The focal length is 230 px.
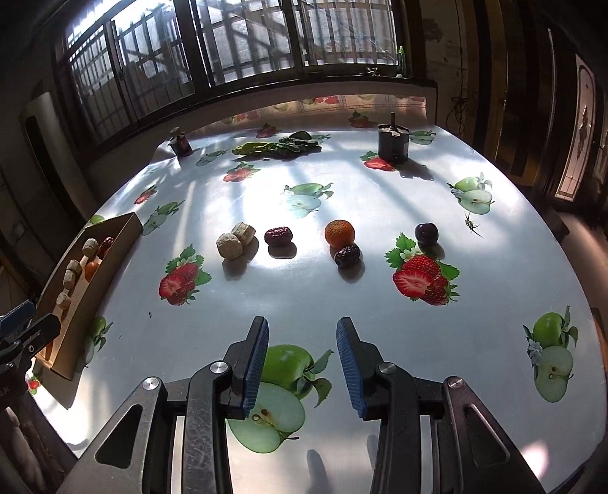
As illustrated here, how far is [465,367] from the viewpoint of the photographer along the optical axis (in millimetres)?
139

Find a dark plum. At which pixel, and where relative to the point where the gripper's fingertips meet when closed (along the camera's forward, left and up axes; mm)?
[426, 232], offset (90, -131, 68)

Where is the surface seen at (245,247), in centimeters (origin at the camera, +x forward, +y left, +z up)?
(27.3, 6.5, 1.7)

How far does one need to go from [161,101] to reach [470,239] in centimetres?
196.6

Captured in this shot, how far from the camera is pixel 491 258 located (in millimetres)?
202

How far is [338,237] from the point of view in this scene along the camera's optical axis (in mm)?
231

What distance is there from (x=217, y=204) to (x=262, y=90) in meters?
1.094

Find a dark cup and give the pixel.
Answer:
[393,146]

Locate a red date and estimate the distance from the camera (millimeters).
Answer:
[279, 236], 254 millimeters

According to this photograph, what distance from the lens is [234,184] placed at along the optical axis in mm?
394

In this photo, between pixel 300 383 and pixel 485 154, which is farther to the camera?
pixel 485 154

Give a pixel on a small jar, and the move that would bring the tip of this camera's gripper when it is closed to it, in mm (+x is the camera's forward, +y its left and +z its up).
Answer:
(180, 144), offset (480, 388, 414)

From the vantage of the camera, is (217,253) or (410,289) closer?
(410,289)

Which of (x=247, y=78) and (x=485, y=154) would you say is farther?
(x=247, y=78)

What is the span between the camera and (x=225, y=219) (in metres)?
0.318

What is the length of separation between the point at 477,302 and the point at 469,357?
5.8 centimetres

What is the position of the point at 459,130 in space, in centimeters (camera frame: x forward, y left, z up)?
(101.2, -98.2, 81.5)

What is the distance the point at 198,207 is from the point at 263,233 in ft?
0.521

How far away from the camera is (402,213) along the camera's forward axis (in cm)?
27.3

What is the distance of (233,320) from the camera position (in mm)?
208

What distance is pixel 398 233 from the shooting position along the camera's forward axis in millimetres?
251

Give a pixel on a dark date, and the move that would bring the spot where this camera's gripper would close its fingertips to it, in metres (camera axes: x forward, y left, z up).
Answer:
(346, 255), offset (0.092, -0.043, 0.043)

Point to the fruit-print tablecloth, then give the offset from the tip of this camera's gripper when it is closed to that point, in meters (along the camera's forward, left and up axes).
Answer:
(380, 304), offset (0.067, -0.070, -0.001)
